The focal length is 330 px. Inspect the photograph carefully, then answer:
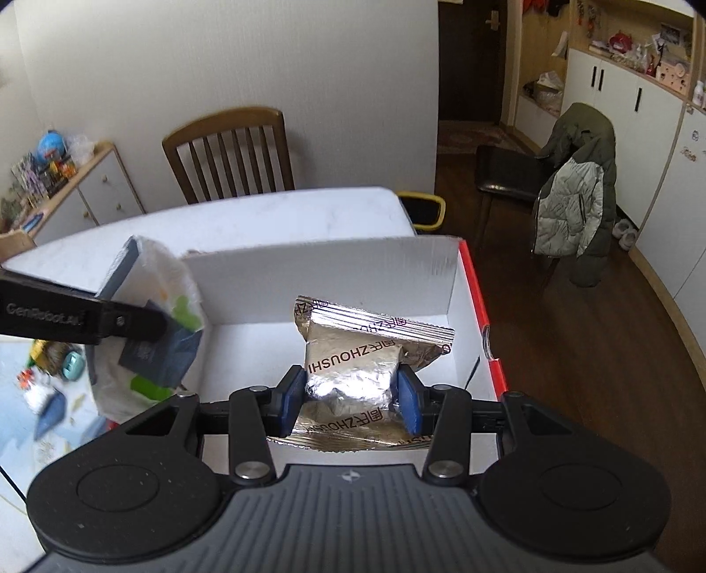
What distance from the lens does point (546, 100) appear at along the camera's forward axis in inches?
71.88

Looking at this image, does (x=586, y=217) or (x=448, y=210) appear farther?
(x=448, y=210)

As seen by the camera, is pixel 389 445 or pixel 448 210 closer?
pixel 389 445

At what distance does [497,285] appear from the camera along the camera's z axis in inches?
53.21

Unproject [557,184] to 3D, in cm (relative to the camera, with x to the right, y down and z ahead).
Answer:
(69.7, -36.9, 90.3)

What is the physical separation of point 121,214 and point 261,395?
53.95 inches

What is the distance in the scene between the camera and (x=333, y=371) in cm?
14.3

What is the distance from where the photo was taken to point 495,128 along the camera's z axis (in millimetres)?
2467

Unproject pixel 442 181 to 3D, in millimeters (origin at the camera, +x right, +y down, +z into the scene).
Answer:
(587, -712, 1947)

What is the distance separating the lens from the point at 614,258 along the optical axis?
137.4 centimetres

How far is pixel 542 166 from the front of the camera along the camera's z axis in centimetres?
118.2

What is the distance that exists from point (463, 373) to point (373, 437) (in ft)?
0.553

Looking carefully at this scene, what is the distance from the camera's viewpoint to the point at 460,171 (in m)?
2.026

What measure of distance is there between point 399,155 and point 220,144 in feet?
2.215

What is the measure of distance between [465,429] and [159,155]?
1.405 metres

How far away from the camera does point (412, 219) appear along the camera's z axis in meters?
1.282

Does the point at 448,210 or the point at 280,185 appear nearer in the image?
the point at 280,185
